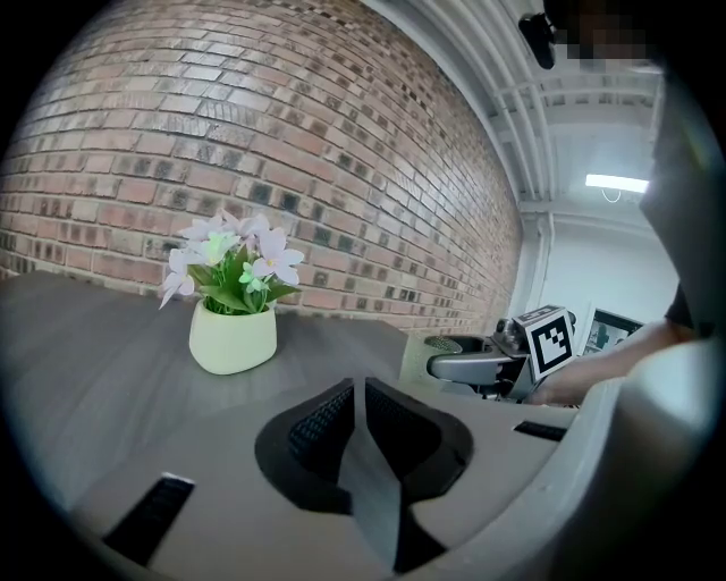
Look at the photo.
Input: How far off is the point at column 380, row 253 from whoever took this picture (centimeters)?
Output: I'd estimate 59.3 centimeters.
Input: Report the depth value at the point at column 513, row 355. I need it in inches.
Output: 5.7 inches from the camera.
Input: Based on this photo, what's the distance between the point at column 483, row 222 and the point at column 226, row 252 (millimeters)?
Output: The distance is about 1463 millimeters.
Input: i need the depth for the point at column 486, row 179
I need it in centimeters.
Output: The depth is 100.2 centimeters.
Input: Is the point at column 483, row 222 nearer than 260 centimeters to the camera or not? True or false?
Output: True
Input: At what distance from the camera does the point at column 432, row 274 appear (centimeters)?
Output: 80.1 centimeters.
